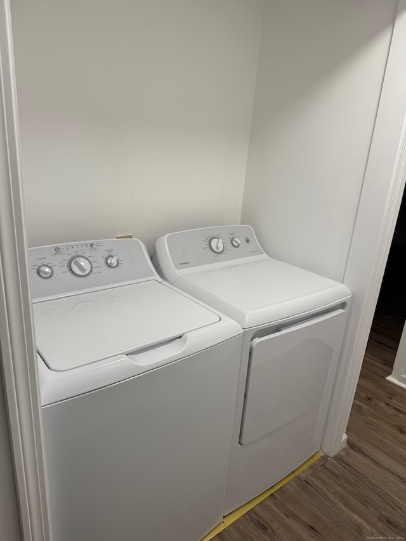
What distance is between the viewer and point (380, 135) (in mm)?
1407

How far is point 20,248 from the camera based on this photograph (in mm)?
640

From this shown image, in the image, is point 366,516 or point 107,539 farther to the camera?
point 366,516

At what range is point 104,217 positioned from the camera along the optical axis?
158 cm

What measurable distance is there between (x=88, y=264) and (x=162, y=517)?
887 mm

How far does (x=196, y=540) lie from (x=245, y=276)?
1.01 meters

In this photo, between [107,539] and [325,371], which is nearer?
[107,539]

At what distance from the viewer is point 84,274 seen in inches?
54.4

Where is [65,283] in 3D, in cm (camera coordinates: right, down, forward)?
(-48, 5, 134)

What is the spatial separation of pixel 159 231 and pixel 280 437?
1.04 meters

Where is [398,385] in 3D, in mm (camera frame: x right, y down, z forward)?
(1239, 731, 2406)

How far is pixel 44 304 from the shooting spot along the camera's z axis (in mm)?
1256

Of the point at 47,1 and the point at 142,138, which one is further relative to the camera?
the point at 142,138

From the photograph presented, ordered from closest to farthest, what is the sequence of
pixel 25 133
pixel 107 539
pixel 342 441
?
pixel 107 539 < pixel 25 133 < pixel 342 441

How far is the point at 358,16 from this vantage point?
1.42m

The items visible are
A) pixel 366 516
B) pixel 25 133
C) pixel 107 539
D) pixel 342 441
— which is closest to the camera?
pixel 107 539

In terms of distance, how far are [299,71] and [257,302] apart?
1.05m

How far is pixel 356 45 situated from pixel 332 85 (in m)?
0.16

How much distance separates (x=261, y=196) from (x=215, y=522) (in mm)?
1443

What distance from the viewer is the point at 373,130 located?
4.69 ft

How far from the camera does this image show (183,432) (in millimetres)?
1153

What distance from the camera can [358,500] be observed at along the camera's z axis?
1614 millimetres

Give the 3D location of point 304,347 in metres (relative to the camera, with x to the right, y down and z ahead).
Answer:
(0.39, 0.30, 1.45)
